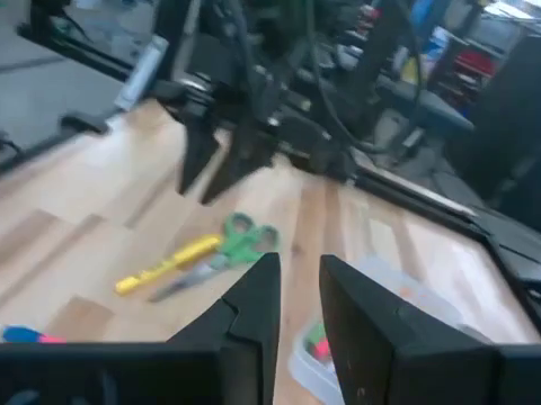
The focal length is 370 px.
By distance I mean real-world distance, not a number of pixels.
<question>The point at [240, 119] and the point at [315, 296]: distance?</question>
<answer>216 mm</answer>
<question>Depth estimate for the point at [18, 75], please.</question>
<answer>2465 mm</answer>
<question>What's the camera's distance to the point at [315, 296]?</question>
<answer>419 mm</answer>
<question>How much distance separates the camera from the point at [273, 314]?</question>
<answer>78 mm</answer>
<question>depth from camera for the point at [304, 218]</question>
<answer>555 mm</answer>
